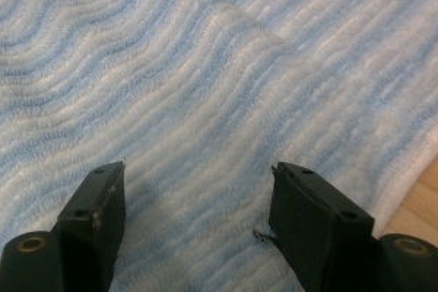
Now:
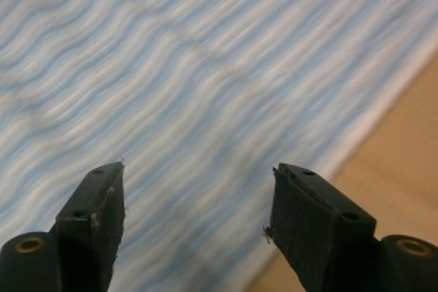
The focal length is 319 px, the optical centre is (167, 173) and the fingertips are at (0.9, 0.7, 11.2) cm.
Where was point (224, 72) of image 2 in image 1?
[263, 41]
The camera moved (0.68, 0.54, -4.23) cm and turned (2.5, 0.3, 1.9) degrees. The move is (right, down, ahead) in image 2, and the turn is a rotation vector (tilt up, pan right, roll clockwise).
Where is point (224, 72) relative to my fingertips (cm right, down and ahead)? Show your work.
In image 1: (263, 41)
Lens distortion: small
With the camera's turn undone = (263, 41) rotated by (-2.5, -0.3, -1.9) degrees = (255, 54)
Disparity in x = 255 - 224 = 31 px
Pixels from centre = 255 - 167 = 88 px
Depth = (focal length × move right - pixels from centre × move ahead) / disparity = (319 × 0.68 - 88 × (-4.23)) / 31 = (216.92 - (-372.24)) / 31 = 589.16 / 31 = 19.0 cm
Right of the camera = (x - centre x) × depth / focal length = (224 - 167) × 19.0 / 319 = 3.4 cm
Down from the camera = (y - centre y) × depth / focal length = (72 - 173) × 19.0 / 319 = -6.0 cm
Offset = (right, down, depth) - fingertips = (3.4, -6.0, 19.0) - (0.9, 0.7, 11.2) = (2.5, -6.7, 7.8) cm
If I closed now, would that point be between the fingertips? no
